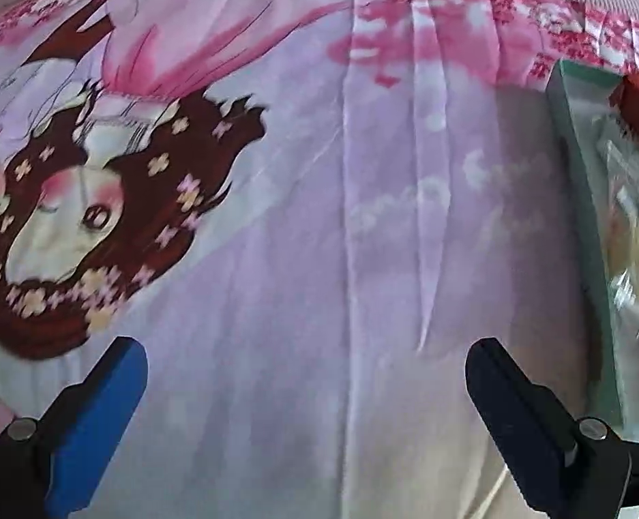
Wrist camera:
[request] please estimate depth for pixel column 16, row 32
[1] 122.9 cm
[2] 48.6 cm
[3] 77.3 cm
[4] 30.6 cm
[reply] [4]
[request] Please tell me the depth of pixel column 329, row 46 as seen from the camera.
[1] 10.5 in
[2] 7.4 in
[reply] [1]
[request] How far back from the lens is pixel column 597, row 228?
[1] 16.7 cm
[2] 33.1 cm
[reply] [1]
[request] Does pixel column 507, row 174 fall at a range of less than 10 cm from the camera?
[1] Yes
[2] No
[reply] [2]
